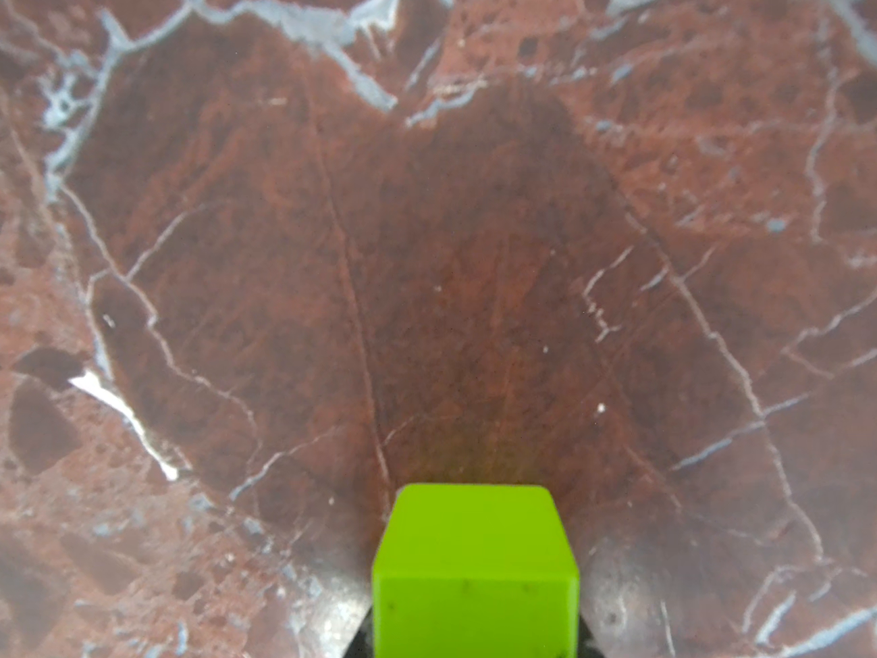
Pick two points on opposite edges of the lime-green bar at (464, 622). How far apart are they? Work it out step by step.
True span ≈ 3.0 cm
Opposite edges: (373, 622), (576, 622)
Apparent span = 576 − 373 = 203 px
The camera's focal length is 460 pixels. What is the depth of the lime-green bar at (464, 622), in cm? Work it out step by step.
Depth = focal length × true span ÷ apparent span = 460 × 3.0 ÷ 203 = 6.8 cm
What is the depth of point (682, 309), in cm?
8.7
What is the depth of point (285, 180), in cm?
8.5
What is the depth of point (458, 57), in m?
0.081
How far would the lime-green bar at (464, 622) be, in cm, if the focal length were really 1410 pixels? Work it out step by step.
Depth = focal length × true span ÷ apparent span = 1410 × 3.0 ÷ 203 = 20.8 cm
